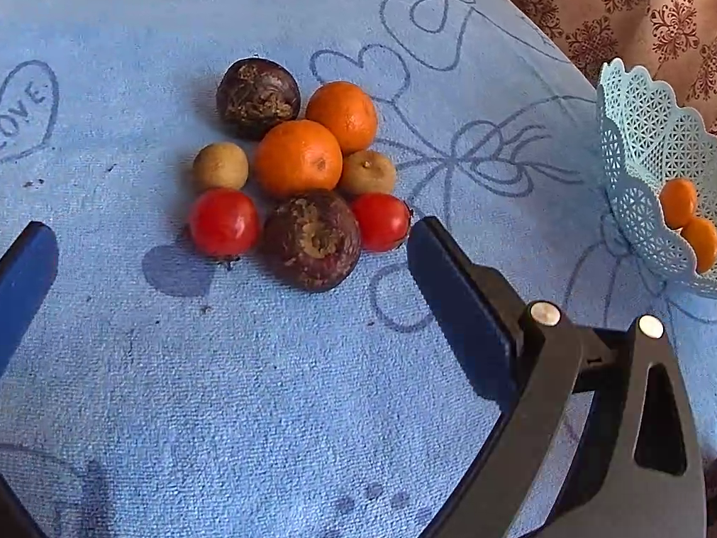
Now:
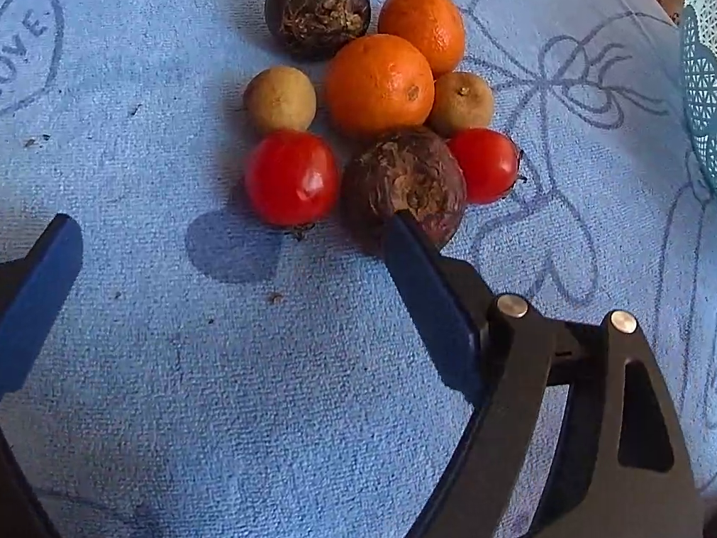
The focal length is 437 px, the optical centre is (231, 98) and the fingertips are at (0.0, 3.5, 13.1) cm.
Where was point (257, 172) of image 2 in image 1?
[198, 216]
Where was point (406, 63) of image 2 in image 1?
[317, 142]
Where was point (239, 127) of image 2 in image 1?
[188, 185]
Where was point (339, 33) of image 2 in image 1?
[272, 118]
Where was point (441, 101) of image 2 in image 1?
[348, 172]
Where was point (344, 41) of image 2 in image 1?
[274, 124]
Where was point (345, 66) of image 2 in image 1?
[270, 143]
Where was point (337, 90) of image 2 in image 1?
[263, 161]
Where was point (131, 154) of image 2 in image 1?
[106, 199]
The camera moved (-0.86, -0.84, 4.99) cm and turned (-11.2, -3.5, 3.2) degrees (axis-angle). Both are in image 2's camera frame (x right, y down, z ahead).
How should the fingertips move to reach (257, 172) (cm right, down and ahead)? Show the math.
Match in image 1: (198, 216)
Lens distortion: too large to triangulate
Depth ≈ 12.5 cm
Right of the camera = (x − centre x) × depth / focal length = (257 − 231) × 12.5 / 437 = 0.7 cm
Down from the camera = (y − centre y) × depth / focal length = (172 − 98) × 12.5 / 437 = 2.1 cm
From the fingertips = (right, down, depth) − fingertips = (0.7, 2.1, 12.5) − (0.0, 3.5, 13.1) = (0.7, -1.4, -0.6) cm
Between the fingers? maybe
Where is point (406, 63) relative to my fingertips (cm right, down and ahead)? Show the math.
Match in image 1: (317, 142)
Lens distortion: too large to triangulate
Depth ≈ 13.7 cm
Right of the camera ≈ 5.8 cm
Down from the camera ≈ -1.2 cm
From the fingertips = (right, down, depth) − fingertips = (5.8, -1.2, 13.7) − (0.0, 3.5, 13.1) = (5.8, -4.7, 0.6) cm
Between the fingers? no
